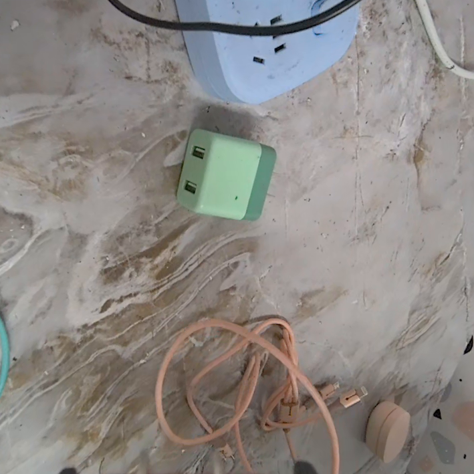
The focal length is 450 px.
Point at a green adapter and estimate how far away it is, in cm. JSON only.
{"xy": [226, 176], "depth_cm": 23.7}
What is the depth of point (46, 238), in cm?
22.3
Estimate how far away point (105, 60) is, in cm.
21.1
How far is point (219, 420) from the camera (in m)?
0.338
